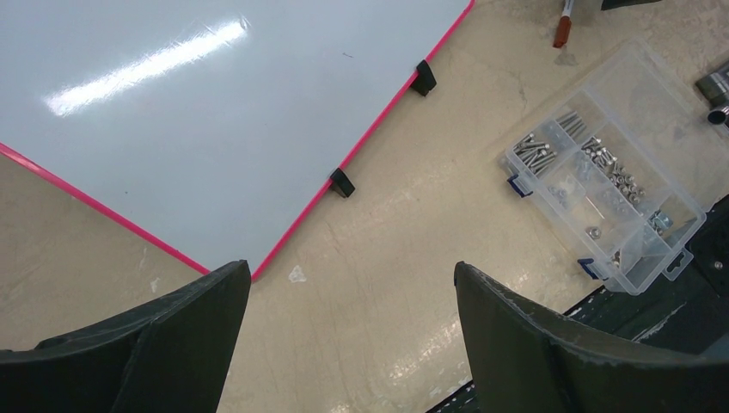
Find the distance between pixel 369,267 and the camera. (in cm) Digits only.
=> 37.8
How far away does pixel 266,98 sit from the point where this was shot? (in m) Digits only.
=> 0.316
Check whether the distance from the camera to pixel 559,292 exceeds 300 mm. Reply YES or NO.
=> YES
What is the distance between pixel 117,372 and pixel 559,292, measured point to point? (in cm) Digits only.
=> 42.2
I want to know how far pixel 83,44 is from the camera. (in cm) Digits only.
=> 24.5
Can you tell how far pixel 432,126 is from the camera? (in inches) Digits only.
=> 16.4
